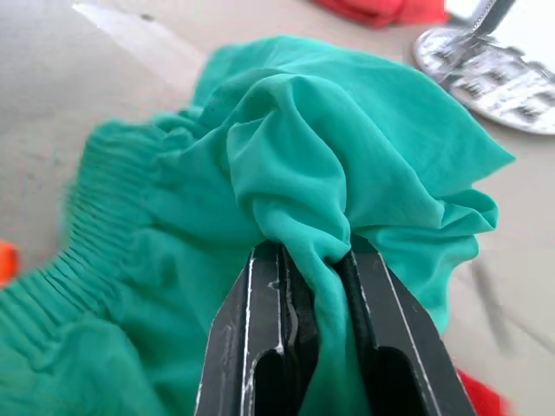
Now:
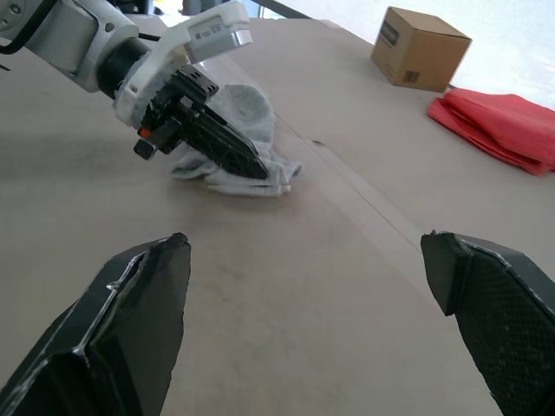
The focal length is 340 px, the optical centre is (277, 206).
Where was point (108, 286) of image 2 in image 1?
on the gripper
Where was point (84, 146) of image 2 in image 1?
out of view
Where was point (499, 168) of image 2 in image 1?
[341, 27]
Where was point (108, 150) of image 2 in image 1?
out of view
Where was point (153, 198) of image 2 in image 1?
out of view
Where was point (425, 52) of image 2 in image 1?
out of view
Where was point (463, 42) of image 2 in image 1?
out of view
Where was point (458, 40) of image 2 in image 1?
out of view
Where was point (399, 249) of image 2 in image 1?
hidden
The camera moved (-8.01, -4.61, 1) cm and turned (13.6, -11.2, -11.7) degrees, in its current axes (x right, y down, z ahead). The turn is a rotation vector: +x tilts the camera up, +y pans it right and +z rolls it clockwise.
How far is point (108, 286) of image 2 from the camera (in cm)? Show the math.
In image 1: it moves with the camera, so can't triangulate
Depth ≈ 6.7 cm
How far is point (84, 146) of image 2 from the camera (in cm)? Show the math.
In image 1: out of view, so can't triangulate
Depth ≈ 30.3 cm
